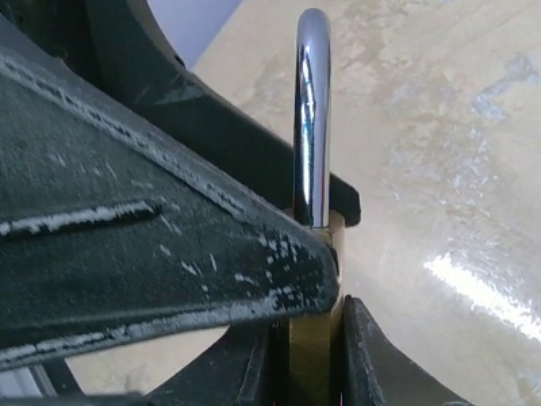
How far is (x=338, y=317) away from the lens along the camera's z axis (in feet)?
0.378

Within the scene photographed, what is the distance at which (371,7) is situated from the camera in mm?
514

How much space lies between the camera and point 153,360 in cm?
48.5

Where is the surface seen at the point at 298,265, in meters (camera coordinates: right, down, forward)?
(0.005, 0.011, 0.094)

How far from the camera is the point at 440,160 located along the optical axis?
403mm

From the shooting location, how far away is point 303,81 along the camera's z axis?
11.1 centimetres

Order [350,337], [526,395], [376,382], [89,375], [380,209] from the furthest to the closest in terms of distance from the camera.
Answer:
[89,375], [380,209], [526,395], [350,337], [376,382]

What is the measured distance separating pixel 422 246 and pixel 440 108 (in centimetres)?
11.8

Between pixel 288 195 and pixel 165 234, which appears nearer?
pixel 165 234

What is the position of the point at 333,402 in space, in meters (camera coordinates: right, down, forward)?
(0.013, 0.042, 0.107)

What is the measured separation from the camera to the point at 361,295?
1.291 ft

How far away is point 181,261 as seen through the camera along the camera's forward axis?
0.316ft

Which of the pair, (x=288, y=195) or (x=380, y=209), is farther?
(x=380, y=209)

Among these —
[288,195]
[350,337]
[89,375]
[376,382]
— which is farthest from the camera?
[89,375]

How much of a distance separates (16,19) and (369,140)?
0.336m

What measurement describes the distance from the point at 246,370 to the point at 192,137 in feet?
0.329

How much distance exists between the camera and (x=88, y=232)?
98 mm

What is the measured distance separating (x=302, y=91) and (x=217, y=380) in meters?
0.059

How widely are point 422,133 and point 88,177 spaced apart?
364 mm

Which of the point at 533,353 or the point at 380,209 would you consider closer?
the point at 533,353

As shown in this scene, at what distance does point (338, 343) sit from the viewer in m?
0.111

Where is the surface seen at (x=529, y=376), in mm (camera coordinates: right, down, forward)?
(158, 106, 305)

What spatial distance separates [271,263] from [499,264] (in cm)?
29.5
